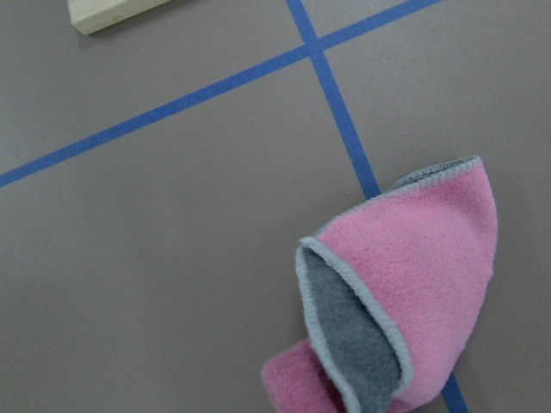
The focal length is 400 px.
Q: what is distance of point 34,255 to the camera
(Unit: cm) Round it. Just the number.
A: 29
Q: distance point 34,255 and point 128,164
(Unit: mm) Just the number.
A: 95
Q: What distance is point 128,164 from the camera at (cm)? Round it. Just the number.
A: 29
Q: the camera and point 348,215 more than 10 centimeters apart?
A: Yes
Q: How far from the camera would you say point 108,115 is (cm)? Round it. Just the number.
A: 30
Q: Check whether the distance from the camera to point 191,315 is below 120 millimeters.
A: No
